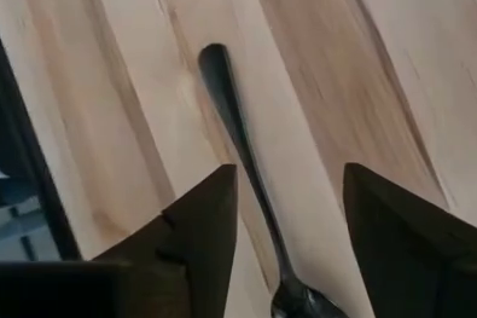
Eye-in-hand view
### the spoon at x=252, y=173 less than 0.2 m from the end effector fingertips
yep

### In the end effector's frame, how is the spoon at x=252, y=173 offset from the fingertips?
0.014 m left; 0.044 m down; 0.082 m forward

